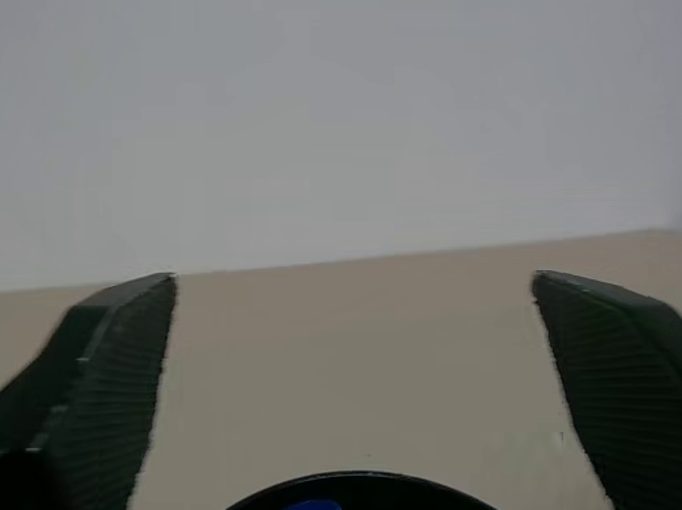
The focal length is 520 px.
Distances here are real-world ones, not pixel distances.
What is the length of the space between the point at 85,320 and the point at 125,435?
18 millimetres

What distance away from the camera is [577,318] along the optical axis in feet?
0.291

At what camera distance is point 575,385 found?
9.0 cm

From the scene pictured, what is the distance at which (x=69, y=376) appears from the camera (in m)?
0.061

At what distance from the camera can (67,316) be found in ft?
0.235

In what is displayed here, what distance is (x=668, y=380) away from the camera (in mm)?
68

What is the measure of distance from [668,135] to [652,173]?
6.4 centimetres

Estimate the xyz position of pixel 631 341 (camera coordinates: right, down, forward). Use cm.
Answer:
(4.0, 1.2, 7.4)

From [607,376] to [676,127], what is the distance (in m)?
0.944

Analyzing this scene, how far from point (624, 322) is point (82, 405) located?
7.3 cm

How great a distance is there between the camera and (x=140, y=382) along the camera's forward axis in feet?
0.264

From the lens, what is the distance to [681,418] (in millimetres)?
66

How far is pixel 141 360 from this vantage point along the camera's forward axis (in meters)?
0.081

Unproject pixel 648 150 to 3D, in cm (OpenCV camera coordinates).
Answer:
(48.8, -16.6, 84.7)

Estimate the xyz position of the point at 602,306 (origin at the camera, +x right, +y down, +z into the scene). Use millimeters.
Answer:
(40, 8, 81)

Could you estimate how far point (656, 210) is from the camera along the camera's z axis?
89.5 cm

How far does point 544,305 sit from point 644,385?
3.1 centimetres
